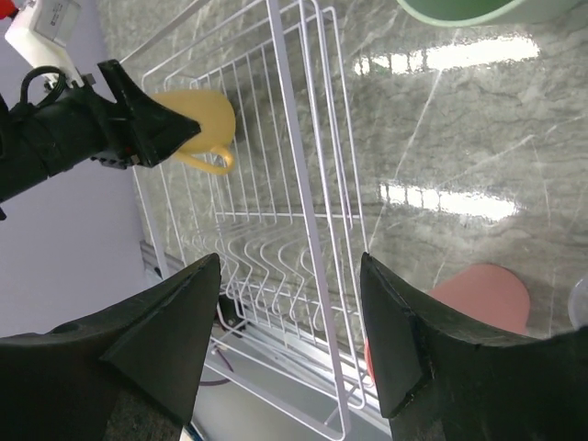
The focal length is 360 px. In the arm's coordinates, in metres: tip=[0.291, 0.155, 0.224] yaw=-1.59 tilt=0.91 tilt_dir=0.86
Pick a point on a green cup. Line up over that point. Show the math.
Green cup: at (437, 13)
Where the gripper would land: (481, 178)
Offset right in the picture ≈ 0.009 m, ignoring height (the point only appears left of the landing spot because of the viewpoint)
Offset up in the picture ≈ 0.102 m
Picture right, in the arm's axes = (cos(yaw), sin(yaw)) = (cos(-1.59), sin(-1.59)) = (-0.019, -1.000)
Picture up, in the arm's axes = (-sin(yaw), cos(yaw)) = (1.000, -0.019)
Move = offset right × picture right + offset up × picture up = 0.009 × (-0.019, -1.000) + 0.102 × (1.000, -0.019) = (0.102, -0.011) m
New position = tip + move = (0.291, 0.155) + (0.102, -0.011) = (0.393, 0.144) m
Distance to move = √(0.102² + (-0.011)²) = 0.103 m
Lined up before the move (within 0.02 m)? 0.103 ≥ 0.02, so no
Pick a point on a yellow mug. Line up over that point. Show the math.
Yellow mug: at (205, 106)
Where the gripper would land: (481, 178)
Offset right in the picture ≈ -0.304 m
Offset up in the picture ≈ 0.049 m
Picture right, in the arm's axes = (cos(yaw), sin(yaw)) = (cos(-1.59), sin(-1.59)) = (-0.019, -1.000)
Picture up, in the arm's axes = (-sin(yaw), cos(yaw)) = (1.000, -0.019)
Move = offset right × picture right + offset up × picture up = -0.304 × (-0.019, -1.000) + 0.049 × (1.000, -0.019) = (0.055, 0.303) m
New position = tip + move = (0.291, 0.155) + (0.055, 0.303) = (0.346, 0.458) m
Distance to move = √(0.055² + 0.303²) = 0.308 m
Lined up before the move (within 0.02 m)? 0.308 ≥ 0.02, so no
